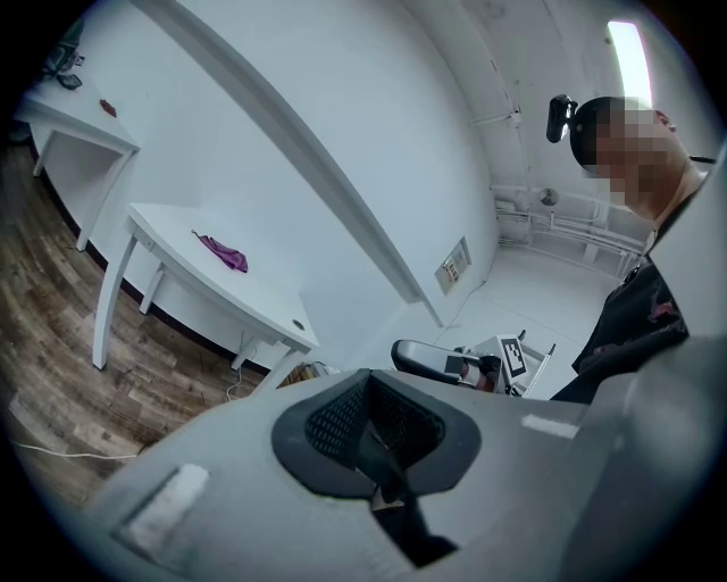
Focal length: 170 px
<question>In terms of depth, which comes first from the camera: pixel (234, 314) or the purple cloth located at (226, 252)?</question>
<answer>Pixel (234, 314) is closest.</answer>
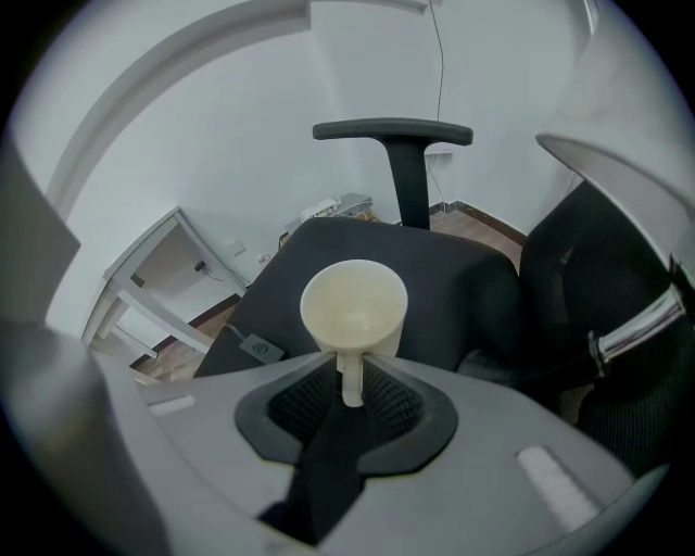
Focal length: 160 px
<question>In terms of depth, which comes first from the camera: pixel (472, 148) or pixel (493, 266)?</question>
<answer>Pixel (493, 266) is closest.</answer>
